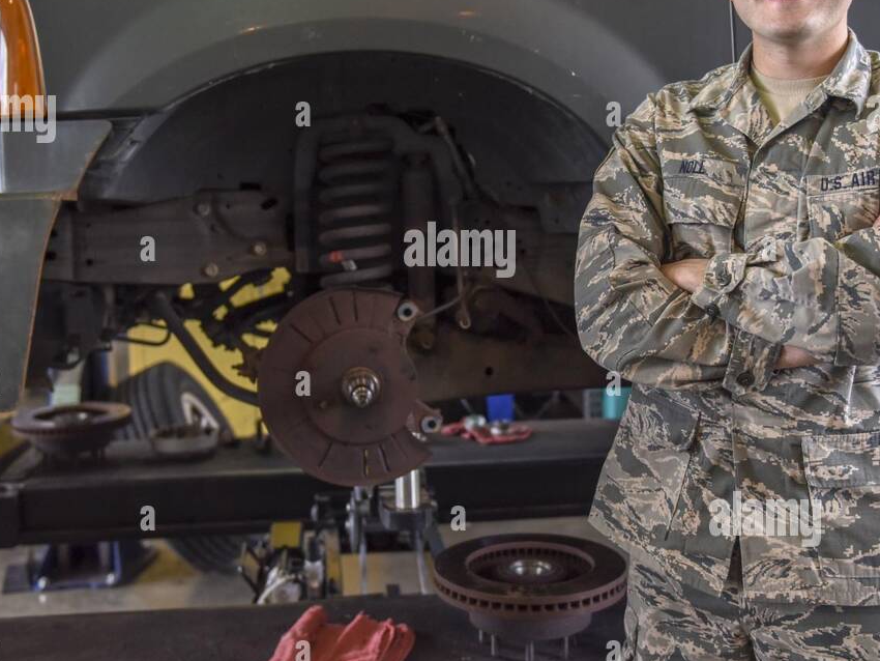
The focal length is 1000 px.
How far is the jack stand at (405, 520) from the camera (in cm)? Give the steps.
Endpoints: (420, 468), (420, 591)
Real size ≈ 35.5 cm
Apparent size = 591 - 468 = 123 px
Distance from the camera = focal length * real size / apparent size = 1000 * 35.5 / 123 = 288.6 cm
